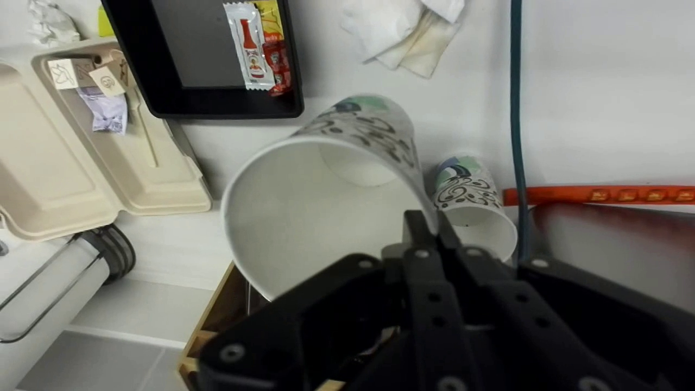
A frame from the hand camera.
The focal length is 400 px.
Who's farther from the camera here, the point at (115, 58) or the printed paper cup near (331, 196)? Between the point at (115, 58) and the printed paper cup near (331, 196), the one lying at greater depth is the point at (115, 58).
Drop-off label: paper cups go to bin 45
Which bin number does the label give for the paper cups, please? Bin 45
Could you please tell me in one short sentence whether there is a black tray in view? Yes, there is a black tray near the top of the photo.
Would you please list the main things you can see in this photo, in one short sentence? I can see two patterned paper cups, a beige takeout container, a black tray, condiment packets, crumpled white tissues, a dark green cord and a red strip.
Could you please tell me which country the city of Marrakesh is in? Marrakesh is in Morocco.
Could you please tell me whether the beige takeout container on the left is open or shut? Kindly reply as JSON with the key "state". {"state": "open"}
